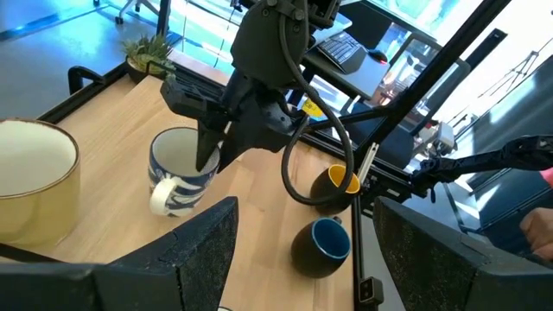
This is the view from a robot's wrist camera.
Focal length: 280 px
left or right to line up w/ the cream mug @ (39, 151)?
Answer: left
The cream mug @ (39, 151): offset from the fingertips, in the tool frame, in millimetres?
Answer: left by 232 millimetres; down by 26 millimetres; forward by 144 millimetres
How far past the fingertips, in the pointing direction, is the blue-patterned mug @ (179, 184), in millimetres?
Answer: 198 millimetres
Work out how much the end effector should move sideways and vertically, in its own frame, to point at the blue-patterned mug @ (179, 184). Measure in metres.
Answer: left by 0.127 metres; down by 0.084 metres
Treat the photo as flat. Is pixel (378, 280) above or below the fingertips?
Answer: below
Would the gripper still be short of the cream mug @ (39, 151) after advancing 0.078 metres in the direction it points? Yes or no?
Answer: yes
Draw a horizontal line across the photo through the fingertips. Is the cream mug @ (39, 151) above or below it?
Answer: above
